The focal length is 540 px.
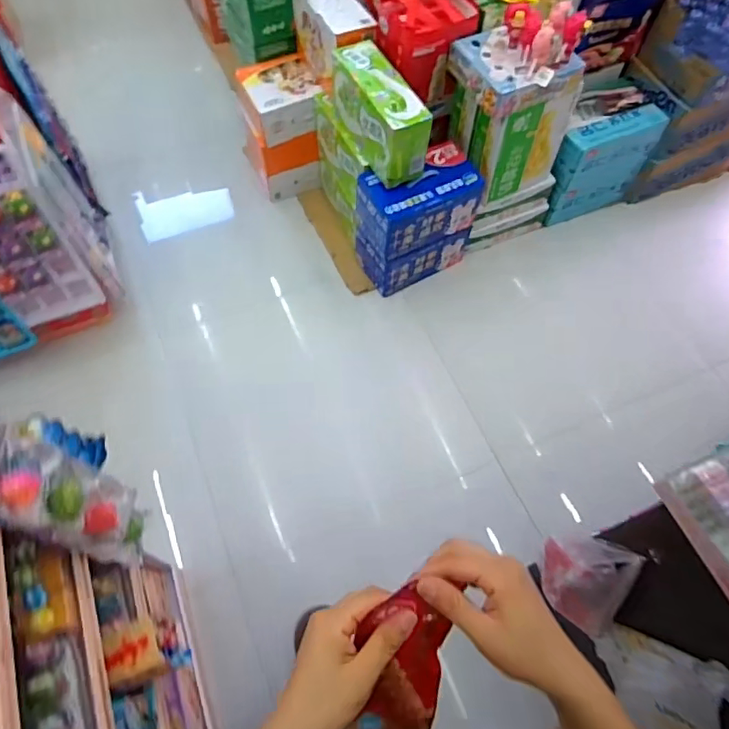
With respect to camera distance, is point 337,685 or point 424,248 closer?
point 337,685

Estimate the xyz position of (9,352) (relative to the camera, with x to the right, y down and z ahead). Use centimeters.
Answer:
(-99.6, -3.4, 152.4)

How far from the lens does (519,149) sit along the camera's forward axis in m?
1.524

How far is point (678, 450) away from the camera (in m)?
1.841

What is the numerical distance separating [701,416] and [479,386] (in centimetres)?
91.0

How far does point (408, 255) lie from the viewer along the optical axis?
1.631 metres

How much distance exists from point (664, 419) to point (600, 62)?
117.0 centimetres

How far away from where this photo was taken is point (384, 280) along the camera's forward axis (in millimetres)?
1702

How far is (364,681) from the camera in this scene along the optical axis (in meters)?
0.386

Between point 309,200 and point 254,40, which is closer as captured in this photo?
point 254,40

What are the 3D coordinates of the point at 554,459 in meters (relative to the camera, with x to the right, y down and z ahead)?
(0.821, 0.411, 2.349)

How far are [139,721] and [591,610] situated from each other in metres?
0.818

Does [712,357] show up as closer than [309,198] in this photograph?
Yes

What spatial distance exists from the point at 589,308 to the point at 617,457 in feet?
1.925

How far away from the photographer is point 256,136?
1.767 metres

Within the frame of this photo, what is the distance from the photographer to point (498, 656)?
38.4 centimetres

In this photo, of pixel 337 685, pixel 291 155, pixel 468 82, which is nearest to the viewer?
pixel 337 685

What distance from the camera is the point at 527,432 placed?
241.3 centimetres

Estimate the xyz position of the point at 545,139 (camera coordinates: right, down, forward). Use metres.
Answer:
(0.505, -0.628, 1.520)

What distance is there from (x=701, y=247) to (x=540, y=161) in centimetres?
70.0

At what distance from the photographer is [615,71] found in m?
1.655

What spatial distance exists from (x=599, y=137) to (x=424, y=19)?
2.014ft

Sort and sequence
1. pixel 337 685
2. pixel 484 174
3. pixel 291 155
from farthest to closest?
pixel 291 155
pixel 484 174
pixel 337 685
